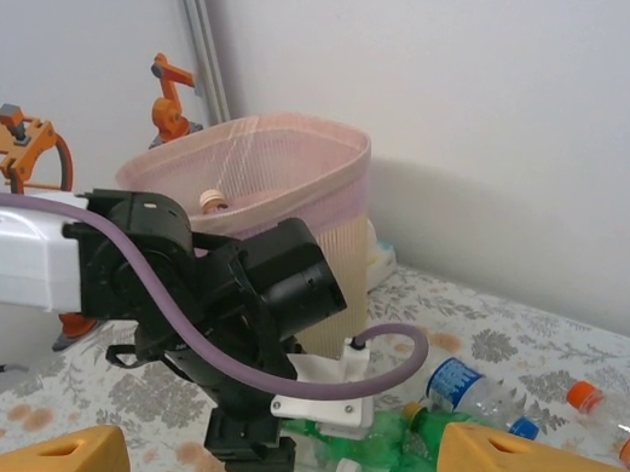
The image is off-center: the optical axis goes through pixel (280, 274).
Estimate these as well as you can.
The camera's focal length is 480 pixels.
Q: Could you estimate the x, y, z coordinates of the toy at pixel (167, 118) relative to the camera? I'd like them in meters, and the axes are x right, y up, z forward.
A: (-0.207, 0.288, 0.871)
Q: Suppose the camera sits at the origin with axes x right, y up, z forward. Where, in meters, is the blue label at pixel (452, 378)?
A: (0.191, -0.114, 0.527)
